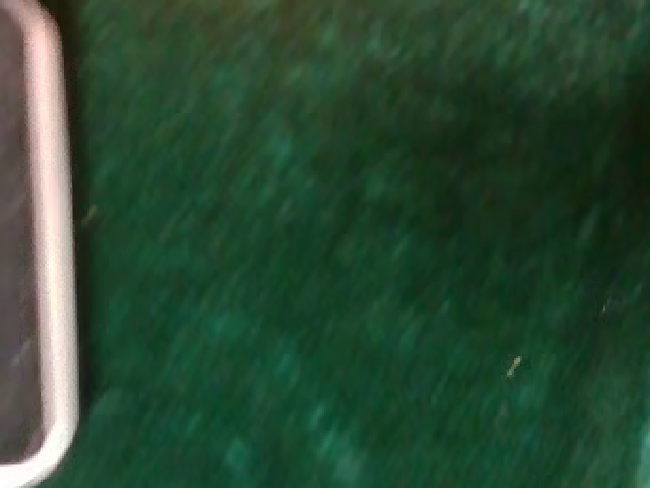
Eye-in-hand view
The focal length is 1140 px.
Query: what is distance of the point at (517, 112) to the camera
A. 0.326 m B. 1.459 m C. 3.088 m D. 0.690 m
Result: A.
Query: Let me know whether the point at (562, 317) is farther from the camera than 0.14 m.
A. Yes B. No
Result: A.
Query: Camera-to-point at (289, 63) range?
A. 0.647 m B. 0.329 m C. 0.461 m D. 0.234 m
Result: B.
